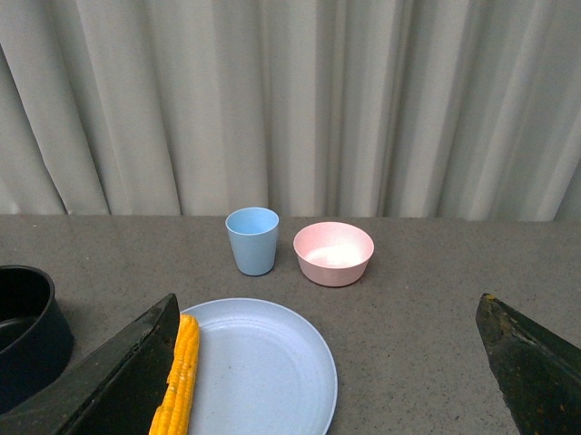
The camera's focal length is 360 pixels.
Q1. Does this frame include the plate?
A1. yes

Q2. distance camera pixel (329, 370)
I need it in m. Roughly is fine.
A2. 0.38

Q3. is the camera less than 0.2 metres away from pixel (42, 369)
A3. no

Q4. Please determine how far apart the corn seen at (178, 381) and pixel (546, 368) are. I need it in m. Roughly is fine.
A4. 0.34

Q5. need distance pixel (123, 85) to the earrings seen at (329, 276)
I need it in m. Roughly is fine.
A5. not in view

